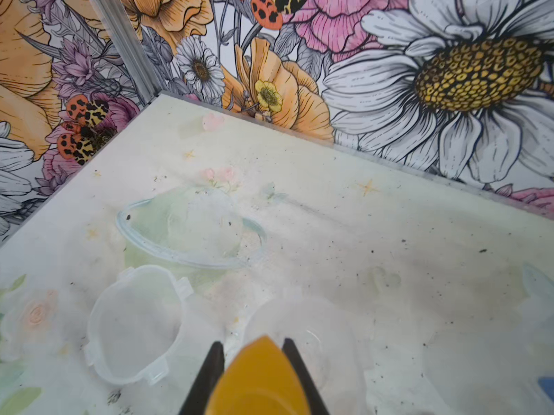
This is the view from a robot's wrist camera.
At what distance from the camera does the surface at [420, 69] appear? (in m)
About 0.318m.
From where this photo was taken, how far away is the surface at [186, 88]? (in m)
About 0.561m.
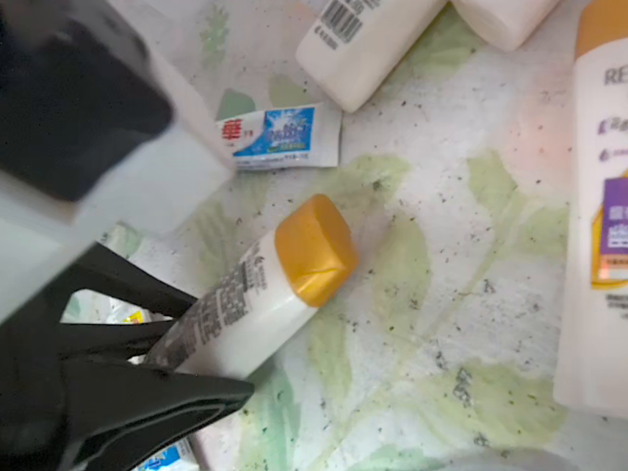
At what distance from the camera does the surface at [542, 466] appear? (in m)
About 0.141m.
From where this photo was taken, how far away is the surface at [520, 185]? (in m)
About 0.166m.
